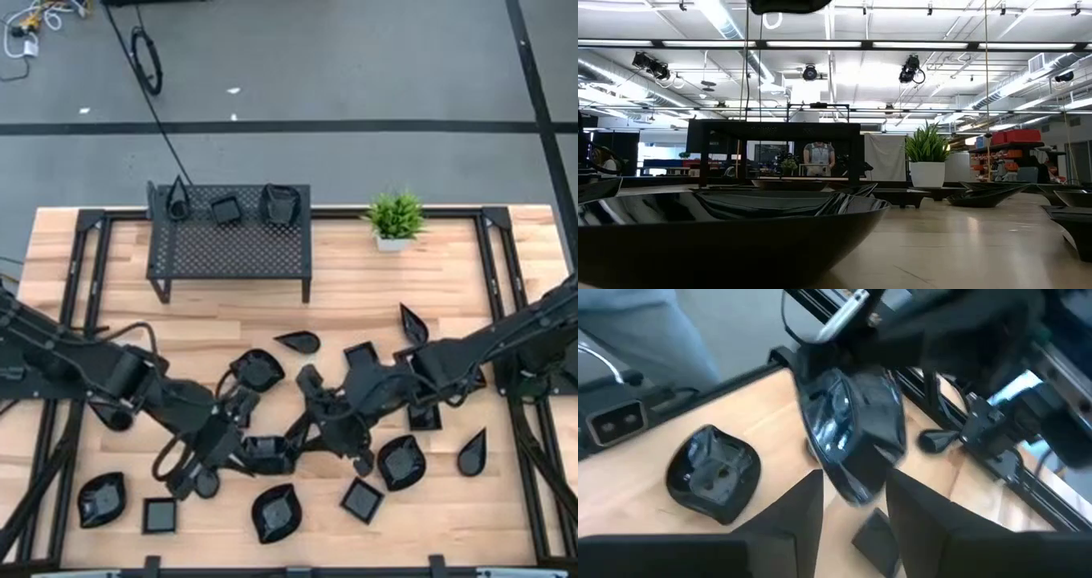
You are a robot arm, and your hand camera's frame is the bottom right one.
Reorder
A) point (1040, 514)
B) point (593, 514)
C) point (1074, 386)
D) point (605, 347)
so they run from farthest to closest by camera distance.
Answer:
point (605, 347)
point (1040, 514)
point (593, 514)
point (1074, 386)

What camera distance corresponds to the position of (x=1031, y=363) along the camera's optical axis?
5.13 inches

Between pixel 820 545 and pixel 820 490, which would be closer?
pixel 820 490

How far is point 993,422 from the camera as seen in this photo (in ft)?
1.752

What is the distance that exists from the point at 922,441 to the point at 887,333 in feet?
1.158

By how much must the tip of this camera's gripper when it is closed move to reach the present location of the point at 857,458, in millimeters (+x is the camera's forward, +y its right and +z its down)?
(16, 1, -7)

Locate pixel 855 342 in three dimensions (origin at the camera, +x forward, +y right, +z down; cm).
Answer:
(13.4, 1.2, -4.8)

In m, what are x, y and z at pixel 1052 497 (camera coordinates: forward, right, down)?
(0.509, 0.435, 0.124)

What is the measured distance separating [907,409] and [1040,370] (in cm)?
38.0

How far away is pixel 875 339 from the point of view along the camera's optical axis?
13.1 cm

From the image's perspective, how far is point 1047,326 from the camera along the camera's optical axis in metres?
0.125

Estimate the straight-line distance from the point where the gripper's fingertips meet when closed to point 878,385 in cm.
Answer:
5.4

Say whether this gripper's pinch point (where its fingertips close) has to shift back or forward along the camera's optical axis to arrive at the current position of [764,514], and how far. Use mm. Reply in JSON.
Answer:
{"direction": "back", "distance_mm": 44}

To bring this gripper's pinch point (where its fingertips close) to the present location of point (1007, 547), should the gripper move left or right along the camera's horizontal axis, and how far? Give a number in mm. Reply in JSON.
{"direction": "right", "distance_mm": 19}

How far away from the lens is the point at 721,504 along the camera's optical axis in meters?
0.244

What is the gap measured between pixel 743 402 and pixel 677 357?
0.424 meters

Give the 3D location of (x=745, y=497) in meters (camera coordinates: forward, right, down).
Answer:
(0.258, -0.087, 0.062)

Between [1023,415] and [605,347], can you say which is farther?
[605,347]

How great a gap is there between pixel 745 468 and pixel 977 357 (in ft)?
0.755

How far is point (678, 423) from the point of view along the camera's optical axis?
295 mm

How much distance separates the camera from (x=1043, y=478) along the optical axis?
558 mm

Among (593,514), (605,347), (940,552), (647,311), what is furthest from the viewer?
(605,347)

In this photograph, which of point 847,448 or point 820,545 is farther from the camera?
point 820,545

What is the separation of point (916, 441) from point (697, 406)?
13.64 inches

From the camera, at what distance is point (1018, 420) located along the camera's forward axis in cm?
44.5

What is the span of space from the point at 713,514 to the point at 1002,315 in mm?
255

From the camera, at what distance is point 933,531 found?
0.223ft
